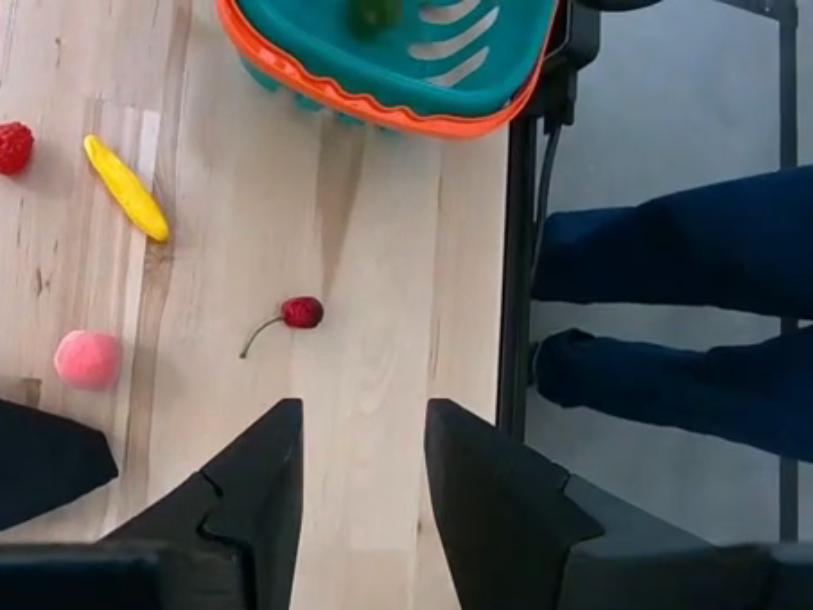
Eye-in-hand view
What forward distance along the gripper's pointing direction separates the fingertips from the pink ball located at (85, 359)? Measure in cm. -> 17.1cm
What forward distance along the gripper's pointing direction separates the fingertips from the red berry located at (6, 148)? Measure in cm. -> 20.1cm
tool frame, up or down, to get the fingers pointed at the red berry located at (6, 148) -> up
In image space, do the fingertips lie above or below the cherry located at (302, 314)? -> below
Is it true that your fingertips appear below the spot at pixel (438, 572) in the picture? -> no
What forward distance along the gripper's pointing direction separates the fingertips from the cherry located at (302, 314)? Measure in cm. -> 21.9cm
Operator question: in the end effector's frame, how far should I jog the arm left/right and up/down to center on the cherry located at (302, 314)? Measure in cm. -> left: 2.2cm and down: 5.1cm
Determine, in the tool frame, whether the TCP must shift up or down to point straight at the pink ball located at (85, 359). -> down
